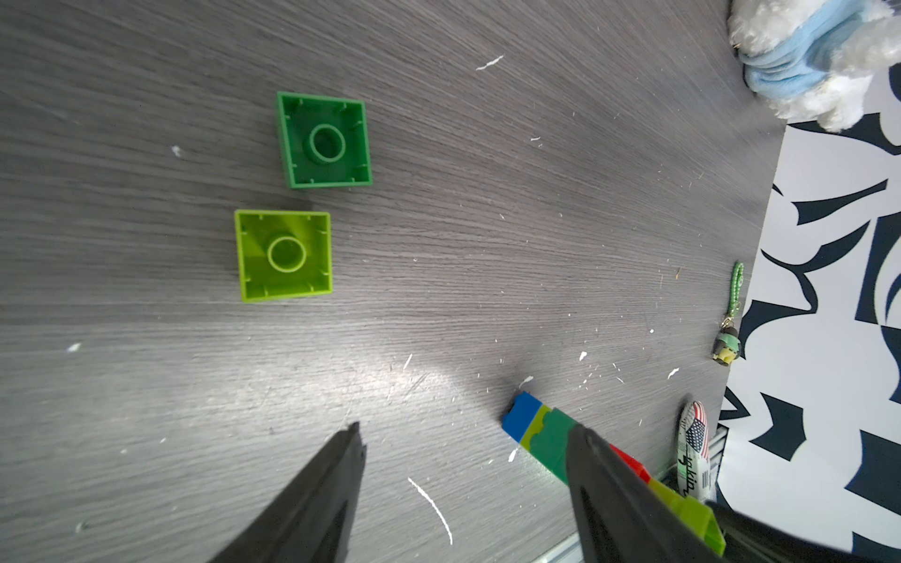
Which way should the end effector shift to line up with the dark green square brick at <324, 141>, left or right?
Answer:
left
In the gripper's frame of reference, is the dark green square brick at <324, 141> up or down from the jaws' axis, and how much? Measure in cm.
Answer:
up 7.4 cm
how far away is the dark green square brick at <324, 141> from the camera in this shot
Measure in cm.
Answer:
12.9 cm
